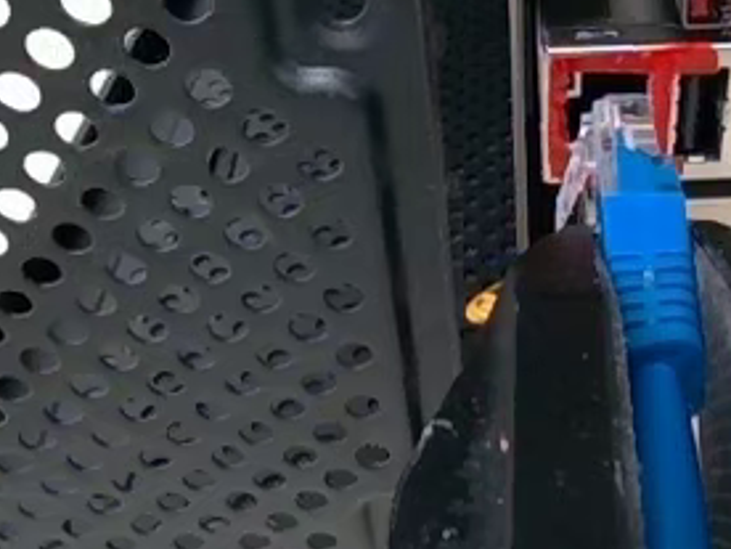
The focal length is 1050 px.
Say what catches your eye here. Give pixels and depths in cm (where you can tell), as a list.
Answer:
- blue ethernet cable [655,322]
- port [591,96]: 12.5 cm

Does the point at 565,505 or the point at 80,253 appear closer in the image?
the point at 565,505

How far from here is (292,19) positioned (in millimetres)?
120

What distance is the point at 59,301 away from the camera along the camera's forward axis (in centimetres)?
14.7

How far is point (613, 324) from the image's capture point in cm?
7.4

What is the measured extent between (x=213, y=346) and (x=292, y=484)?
30 millimetres

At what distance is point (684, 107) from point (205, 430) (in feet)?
0.276

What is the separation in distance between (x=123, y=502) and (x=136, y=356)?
0.032 m

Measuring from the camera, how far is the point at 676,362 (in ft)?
0.263

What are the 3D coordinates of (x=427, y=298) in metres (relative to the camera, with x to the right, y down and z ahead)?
(0.009, 0.003, 0.145)

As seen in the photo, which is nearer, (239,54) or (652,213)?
(652,213)

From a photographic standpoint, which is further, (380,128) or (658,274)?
(380,128)

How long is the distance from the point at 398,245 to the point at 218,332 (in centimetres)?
2.9

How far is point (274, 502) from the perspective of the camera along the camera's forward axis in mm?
171

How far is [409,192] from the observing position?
0.437 feet

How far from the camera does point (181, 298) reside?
146 millimetres

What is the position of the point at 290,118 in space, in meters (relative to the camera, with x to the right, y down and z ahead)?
(-0.009, -0.019, 0.127)

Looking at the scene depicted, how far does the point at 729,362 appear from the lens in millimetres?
70
